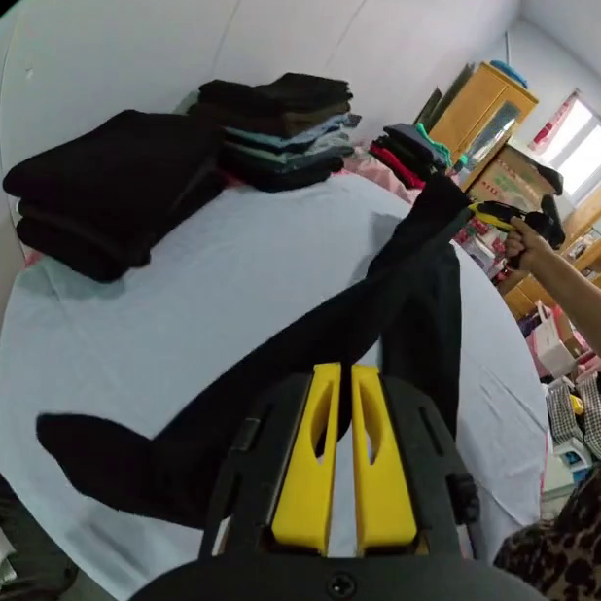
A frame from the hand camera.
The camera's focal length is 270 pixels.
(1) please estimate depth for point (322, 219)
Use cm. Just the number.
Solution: 79.2
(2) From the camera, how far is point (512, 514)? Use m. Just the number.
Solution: 0.351
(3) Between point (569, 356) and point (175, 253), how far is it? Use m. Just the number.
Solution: 2.927
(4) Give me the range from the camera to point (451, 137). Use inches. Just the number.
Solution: 97.4
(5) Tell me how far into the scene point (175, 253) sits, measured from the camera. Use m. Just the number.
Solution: 0.506
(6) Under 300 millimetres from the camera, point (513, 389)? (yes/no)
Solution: no
